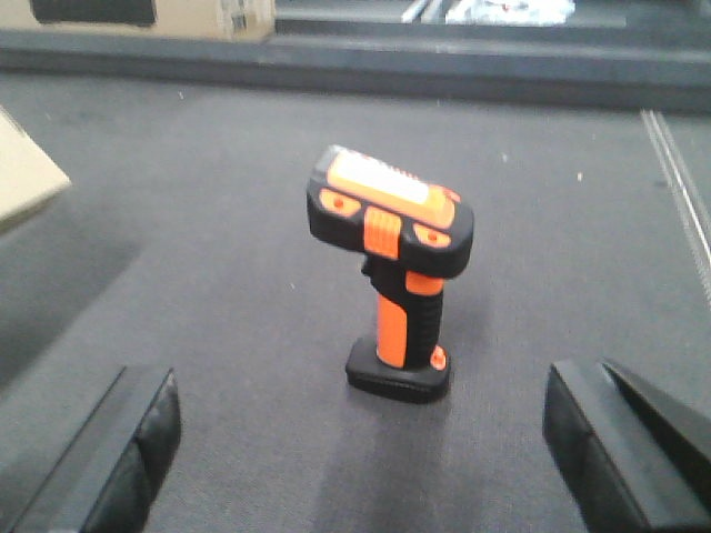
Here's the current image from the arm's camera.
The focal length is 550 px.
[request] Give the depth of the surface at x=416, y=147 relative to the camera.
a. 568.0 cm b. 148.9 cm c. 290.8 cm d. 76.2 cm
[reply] d.
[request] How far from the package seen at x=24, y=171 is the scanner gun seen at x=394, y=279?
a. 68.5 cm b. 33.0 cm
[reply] b.
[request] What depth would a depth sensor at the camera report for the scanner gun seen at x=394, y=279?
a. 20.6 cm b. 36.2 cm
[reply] b.
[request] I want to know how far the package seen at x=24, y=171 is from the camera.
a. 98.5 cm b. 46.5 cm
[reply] b.
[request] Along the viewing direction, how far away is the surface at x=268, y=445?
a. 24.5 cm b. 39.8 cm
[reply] b.
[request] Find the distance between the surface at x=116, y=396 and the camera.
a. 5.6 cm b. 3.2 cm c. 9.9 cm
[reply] c.
